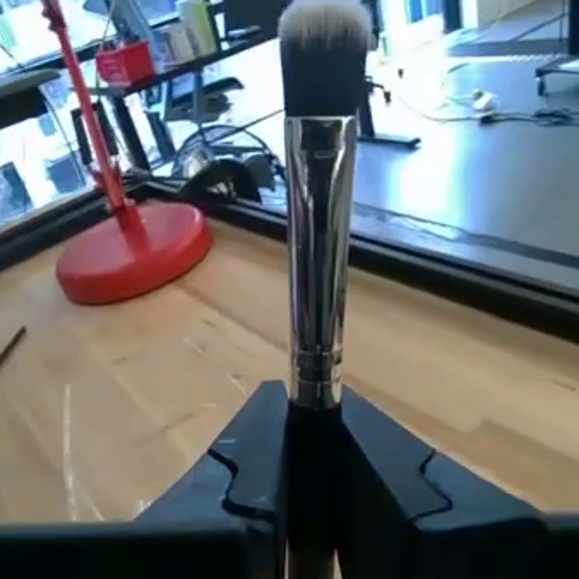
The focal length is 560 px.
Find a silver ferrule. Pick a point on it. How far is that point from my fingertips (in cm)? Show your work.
Where the fingertips would meet: at (311, 403), depth ≈ 10.9 cm
Silver ferrule: at (321, 137), depth ≈ 7.1 cm
Ahead = object depth - fingertip depth = 7.1 - 10.9 = -3.8 cm
Right of the fingertips ≈ -0.3 cm
Down from the fingertips ≈ -4.0 cm
Distance = √(ahead² + right² + down²) = √((-3.8)² + (-0.3)² + (-4.0)²) = 5.5 cm
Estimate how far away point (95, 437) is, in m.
0.330
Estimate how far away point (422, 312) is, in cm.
34.7
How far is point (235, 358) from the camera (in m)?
0.359
